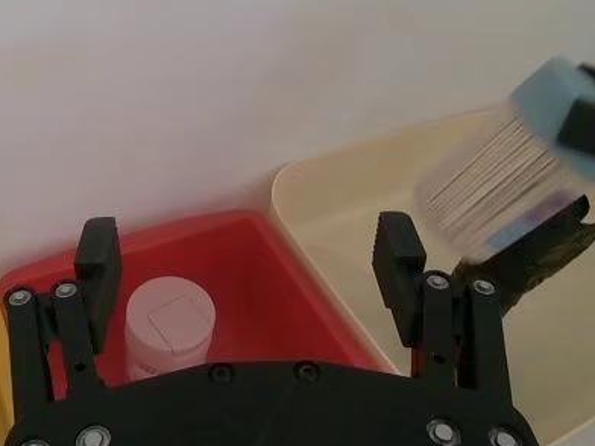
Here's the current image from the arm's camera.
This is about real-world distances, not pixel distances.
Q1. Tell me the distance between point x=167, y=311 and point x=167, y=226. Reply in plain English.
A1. Roughly 86 millimetres.

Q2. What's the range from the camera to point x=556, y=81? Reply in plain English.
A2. Looks like 222 millimetres.

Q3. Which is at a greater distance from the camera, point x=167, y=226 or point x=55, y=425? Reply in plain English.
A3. Point x=167, y=226 is more distant.

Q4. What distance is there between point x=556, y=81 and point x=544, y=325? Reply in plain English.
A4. The distance is about 382 millimetres.

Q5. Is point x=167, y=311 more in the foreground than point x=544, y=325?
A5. Yes

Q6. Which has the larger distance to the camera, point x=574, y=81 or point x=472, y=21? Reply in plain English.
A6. Farther: point x=472, y=21

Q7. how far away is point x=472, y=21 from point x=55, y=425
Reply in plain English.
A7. About 475 millimetres apart.

